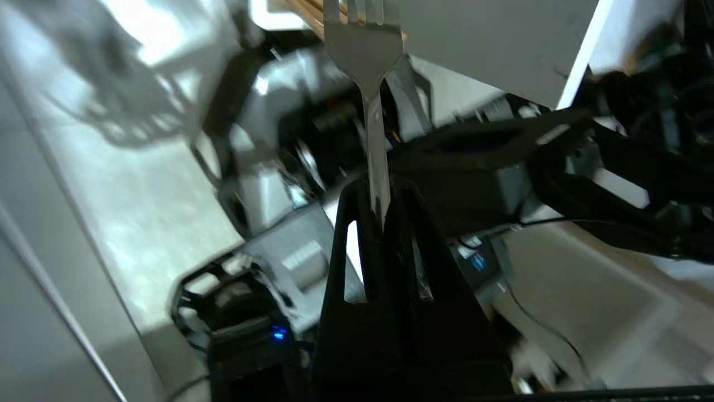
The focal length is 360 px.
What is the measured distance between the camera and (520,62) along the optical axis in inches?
9.45

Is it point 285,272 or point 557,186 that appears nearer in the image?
point 557,186

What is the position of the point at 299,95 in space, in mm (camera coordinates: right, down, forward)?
(-111, -220, 718)

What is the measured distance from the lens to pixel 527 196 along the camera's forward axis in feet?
1.06

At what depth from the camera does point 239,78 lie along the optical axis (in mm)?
693

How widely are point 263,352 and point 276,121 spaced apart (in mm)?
492

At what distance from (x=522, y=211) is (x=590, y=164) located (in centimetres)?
7.5

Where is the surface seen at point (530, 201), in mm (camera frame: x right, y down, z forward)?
(157, -5, 323)

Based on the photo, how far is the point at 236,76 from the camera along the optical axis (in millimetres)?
710

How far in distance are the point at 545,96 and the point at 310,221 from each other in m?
0.33

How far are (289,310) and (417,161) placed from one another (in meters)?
0.27

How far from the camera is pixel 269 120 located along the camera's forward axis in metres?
0.72

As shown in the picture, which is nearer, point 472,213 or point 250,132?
point 472,213

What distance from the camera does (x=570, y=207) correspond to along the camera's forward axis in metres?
0.30

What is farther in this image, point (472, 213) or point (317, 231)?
point (317, 231)

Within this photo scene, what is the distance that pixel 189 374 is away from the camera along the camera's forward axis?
1300 millimetres

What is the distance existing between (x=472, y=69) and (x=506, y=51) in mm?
33

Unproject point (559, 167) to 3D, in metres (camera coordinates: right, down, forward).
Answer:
(0.177, -0.034, 0.312)

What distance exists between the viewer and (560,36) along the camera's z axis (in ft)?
0.70

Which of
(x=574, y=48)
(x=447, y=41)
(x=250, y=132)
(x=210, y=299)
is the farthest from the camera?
(x=250, y=132)

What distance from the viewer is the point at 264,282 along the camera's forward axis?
45.3cm

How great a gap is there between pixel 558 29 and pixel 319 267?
0.38 meters

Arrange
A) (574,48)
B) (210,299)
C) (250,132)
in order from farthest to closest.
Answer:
(250,132) > (210,299) > (574,48)
